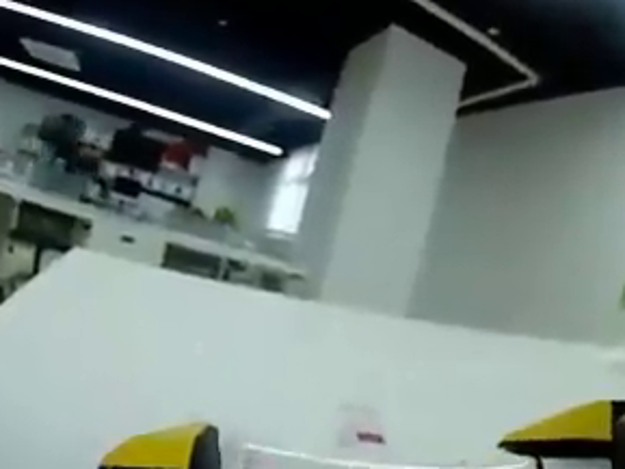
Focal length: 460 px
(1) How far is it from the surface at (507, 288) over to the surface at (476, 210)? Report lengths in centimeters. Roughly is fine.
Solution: 86
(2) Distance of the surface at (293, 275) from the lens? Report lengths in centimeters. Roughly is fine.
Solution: 296
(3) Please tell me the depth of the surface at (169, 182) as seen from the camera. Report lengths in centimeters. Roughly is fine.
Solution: 537
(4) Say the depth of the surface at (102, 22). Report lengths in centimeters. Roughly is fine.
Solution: 437
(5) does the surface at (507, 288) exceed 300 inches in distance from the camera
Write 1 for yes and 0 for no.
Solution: 0
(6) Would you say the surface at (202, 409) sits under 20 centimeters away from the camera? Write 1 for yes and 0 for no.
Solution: 0
